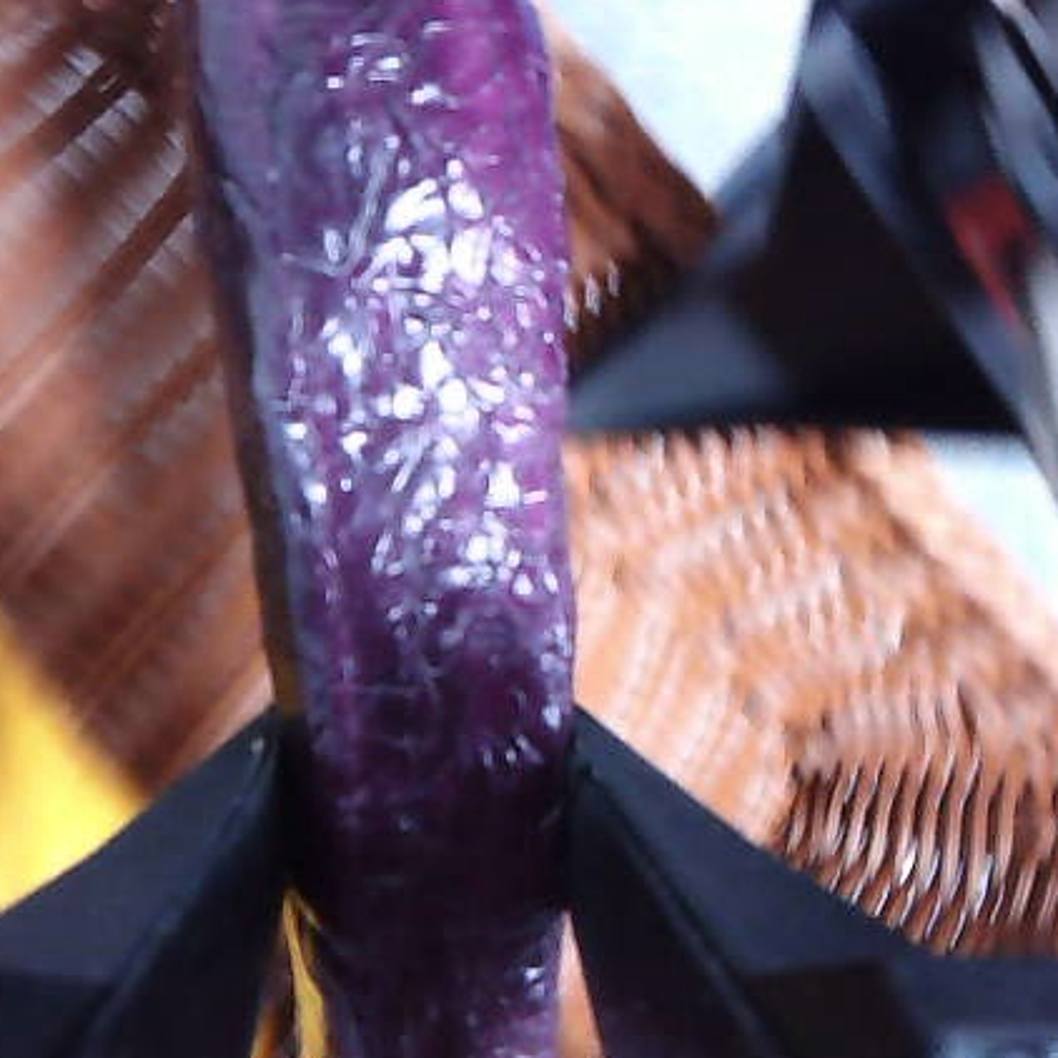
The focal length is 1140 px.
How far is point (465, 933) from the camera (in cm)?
9.4
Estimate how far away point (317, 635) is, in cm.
9.9
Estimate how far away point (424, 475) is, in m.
0.10
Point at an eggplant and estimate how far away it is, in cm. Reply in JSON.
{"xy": [379, 151], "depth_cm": 9.1}
